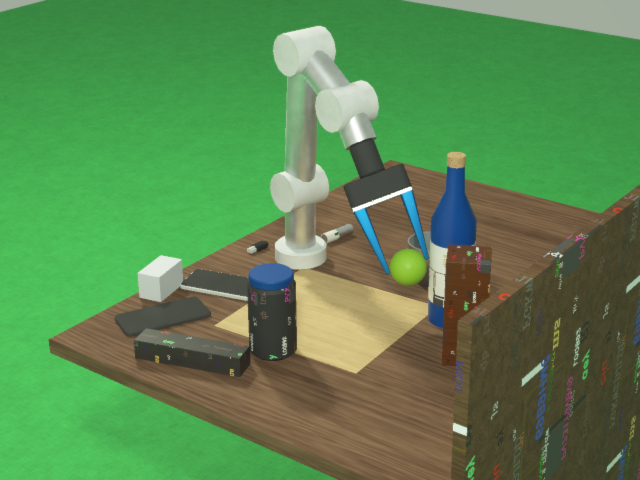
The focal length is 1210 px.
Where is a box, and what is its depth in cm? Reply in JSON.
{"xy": [463, 290], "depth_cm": 188.4}
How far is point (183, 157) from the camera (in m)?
4.862
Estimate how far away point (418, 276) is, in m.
2.023
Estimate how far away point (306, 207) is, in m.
2.231
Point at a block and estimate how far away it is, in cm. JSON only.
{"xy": [160, 278], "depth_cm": 213.5}
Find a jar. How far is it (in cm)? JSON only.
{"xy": [272, 311], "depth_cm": 191.8}
